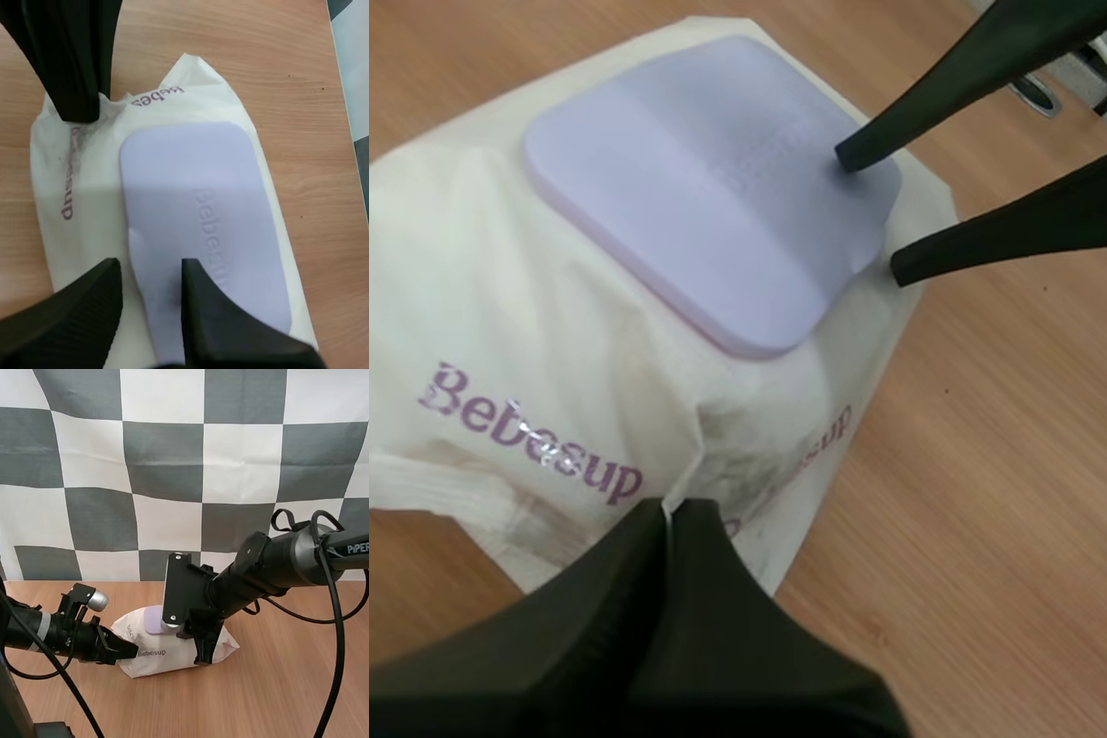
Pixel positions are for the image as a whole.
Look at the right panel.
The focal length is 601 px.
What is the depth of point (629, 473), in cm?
12.2
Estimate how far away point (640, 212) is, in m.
0.127
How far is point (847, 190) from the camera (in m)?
0.158
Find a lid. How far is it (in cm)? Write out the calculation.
Location: (701, 201)
Endpoints: (607, 79), (846, 285)
Apparent span = √((846 − 607)² + (285 − 79)²) = 316 px
Real span ≈ 7.7 cm
Depth = focal length × real span / apparent span = 601 × 7.7 / 316 = 14.6 cm
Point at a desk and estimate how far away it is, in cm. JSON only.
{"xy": [1042, 507], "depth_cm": 24.4}
